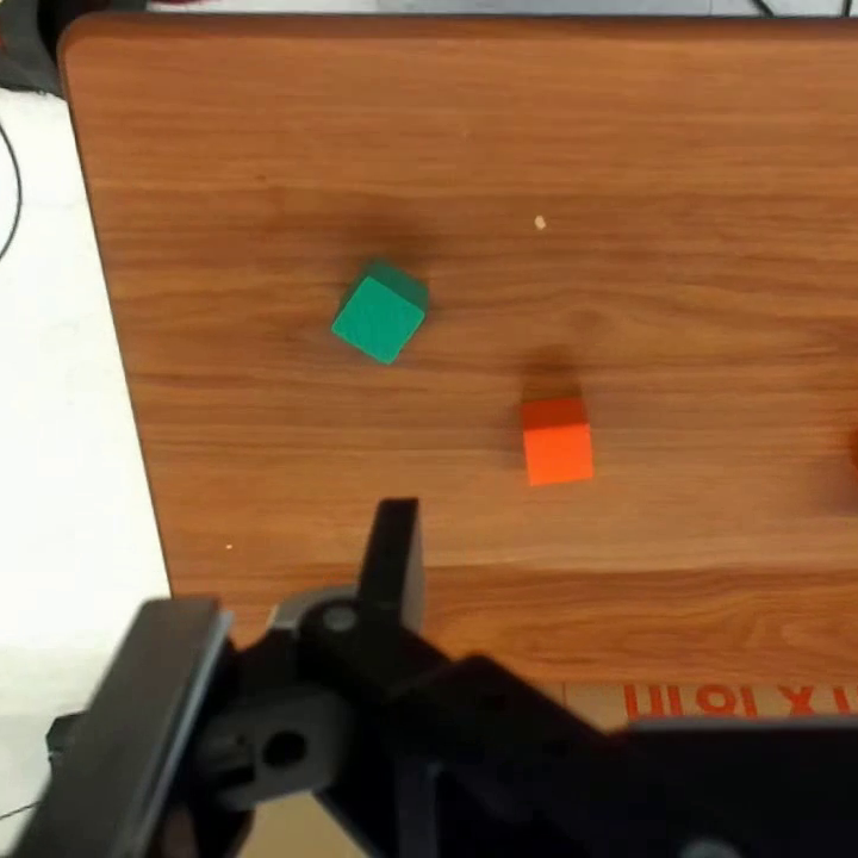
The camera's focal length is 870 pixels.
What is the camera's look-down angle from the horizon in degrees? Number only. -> 60
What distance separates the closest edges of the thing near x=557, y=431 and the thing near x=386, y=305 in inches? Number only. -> 2.6
